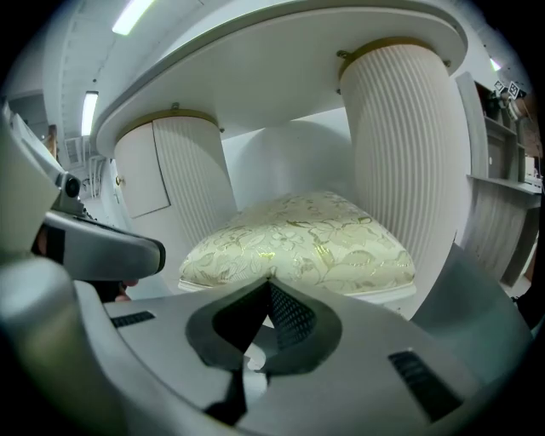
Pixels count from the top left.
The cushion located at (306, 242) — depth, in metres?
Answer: The camera is 0.12m from the cushion located at (306, 242).
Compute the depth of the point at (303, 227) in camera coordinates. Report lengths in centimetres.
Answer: Looks like 14cm.
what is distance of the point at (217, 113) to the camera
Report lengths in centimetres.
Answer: It's roughly 35cm from the lens.
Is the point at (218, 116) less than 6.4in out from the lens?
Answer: no
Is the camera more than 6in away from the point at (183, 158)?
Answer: yes
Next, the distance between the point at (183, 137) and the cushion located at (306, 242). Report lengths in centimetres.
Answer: That's roughly 38cm.
